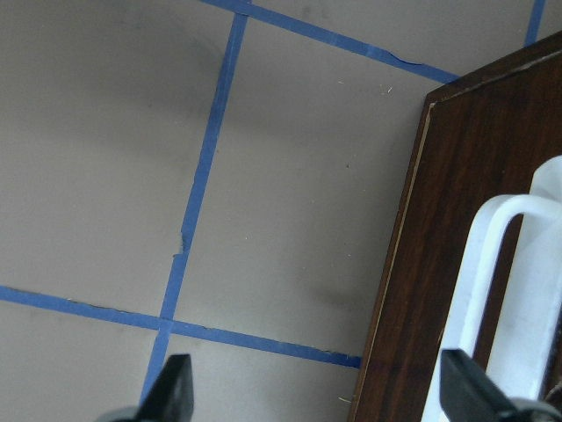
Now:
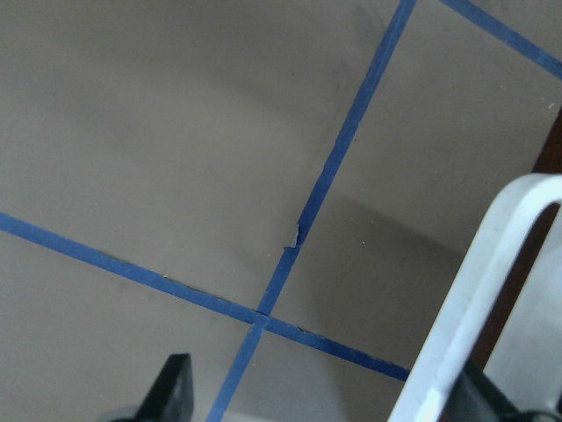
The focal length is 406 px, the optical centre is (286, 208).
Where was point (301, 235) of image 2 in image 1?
[186, 241]
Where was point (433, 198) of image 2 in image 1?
[300, 188]
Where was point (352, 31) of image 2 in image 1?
[194, 60]
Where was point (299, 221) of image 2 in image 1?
[181, 230]
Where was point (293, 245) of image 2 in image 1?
[181, 252]
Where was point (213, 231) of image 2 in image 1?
[105, 252]
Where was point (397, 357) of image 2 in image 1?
[303, 338]
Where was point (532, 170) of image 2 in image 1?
[388, 147]
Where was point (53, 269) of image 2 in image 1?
out of view
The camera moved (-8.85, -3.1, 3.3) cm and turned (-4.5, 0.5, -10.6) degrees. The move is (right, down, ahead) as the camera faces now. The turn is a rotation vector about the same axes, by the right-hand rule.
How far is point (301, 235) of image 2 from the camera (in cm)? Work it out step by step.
In image 1: (186, 241)
Lens distortion: small
Corrected for the turn = (186, 241) rotated by (4.5, -0.5, 10.6) degrees = (181, 190)
Parallax in x = 181 - 301 = -120 px
Pixels from centre = 181 - 286 = -105 px
Depth = (focal length * move right - pixels from centre * move ahead) / parallax = (406 * (-8.85) - (-105) * 3.3) / (-120) = (-3593.1 - (-346.5)) / (-120) = -3246.6 / (-120) = 27.1 cm
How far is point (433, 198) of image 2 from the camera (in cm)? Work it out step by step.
In image 1: (300, 188)
Lens distortion: small
Corrected for the turn = (300, 188) rotated by (4.5, -0.5, 10.6) degrees = (303, 159)
Parallax in x = 303 - 433 = -130 px
Pixels from centre = 303 - 286 = 17 px
Depth = (focal length * move right - pixels from centre * move ahead) / parallax = (406 * (-8.85) - 17 * 3.3) / (-130) = (-3593.1 - 56.1) / (-130) = -3649.2 / (-130) = 28.1 cm
